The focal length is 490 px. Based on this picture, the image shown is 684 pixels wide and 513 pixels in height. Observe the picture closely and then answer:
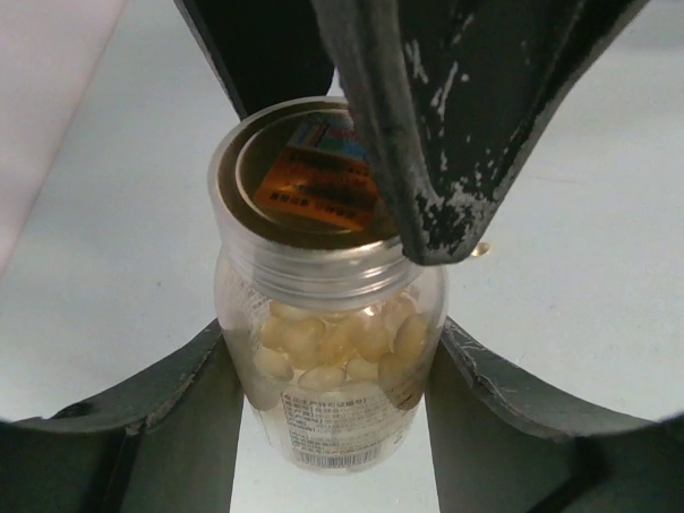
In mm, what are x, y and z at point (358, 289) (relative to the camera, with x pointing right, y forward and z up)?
(3, 82, -6)

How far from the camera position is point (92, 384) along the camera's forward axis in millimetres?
471

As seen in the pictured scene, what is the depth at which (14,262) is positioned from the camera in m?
0.576

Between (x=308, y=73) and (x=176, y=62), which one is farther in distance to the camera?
(x=176, y=62)

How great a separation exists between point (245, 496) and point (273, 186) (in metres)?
0.362

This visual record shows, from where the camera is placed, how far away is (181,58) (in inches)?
22.80

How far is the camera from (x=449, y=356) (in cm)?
10.7

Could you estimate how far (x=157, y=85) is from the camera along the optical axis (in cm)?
58.0

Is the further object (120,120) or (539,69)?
(120,120)

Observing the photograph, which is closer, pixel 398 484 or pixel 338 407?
pixel 338 407

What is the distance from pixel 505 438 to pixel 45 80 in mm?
689

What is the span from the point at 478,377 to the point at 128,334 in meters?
0.452

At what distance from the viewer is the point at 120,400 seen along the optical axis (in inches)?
3.15

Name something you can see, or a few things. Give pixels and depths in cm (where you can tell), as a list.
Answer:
- small clear bottle (331, 437)
- orange label (315, 177): 8.3 cm

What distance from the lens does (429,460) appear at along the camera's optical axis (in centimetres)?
33.4

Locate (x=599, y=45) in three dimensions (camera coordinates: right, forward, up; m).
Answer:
(0.033, 0.062, 0.027)

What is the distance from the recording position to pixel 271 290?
84 mm

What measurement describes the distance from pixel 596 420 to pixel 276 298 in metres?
0.052
